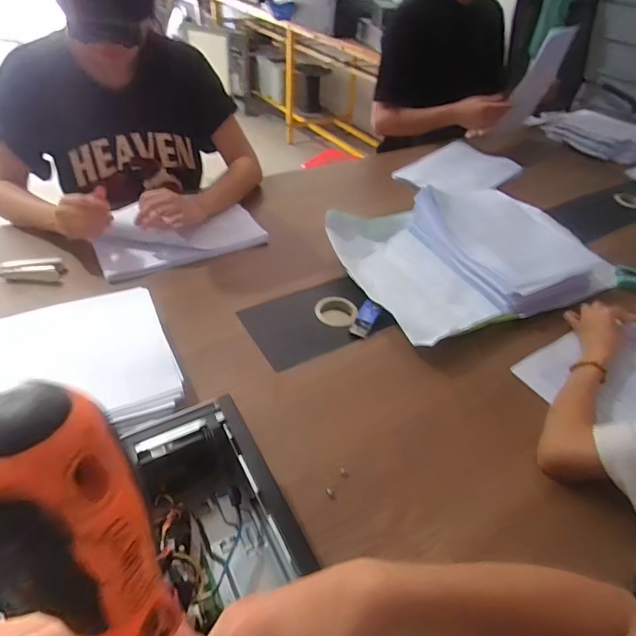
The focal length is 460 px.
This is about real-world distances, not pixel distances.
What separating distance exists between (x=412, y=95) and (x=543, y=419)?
1300 millimetres

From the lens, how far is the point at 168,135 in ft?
3.318

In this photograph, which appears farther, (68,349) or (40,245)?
(40,245)

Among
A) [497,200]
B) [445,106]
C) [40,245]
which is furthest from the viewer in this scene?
[445,106]

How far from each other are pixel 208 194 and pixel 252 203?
17.6 centimetres

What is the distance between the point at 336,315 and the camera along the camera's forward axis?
0.751 metres

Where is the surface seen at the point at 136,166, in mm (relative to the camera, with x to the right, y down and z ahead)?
(-394, -329, 1005)

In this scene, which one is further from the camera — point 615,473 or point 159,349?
point 159,349

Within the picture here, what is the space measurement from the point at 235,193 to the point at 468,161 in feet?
2.038

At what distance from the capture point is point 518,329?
742 millimetres

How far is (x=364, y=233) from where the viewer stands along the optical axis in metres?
0.911

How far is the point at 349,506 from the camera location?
1.726 feet

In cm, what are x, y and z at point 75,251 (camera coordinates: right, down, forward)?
(-43.4, -12.0, 83.7)

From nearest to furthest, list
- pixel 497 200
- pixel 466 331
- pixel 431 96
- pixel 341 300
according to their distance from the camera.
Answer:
pixel 466 331 < pixel 341 300 < pixel 497 200 < pixel 431 96

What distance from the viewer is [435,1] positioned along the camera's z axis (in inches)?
57.78

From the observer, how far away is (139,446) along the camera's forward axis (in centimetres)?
46.2

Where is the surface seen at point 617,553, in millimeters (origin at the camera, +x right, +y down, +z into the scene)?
(326, 256, 487)

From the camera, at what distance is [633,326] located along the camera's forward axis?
2.422 feet

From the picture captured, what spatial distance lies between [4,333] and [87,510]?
0.614 meters

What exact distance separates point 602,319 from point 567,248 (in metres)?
0.268

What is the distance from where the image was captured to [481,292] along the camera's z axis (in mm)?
812

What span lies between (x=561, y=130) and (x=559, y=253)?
0.886m

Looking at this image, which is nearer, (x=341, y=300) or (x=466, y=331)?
(x=466, y=331)
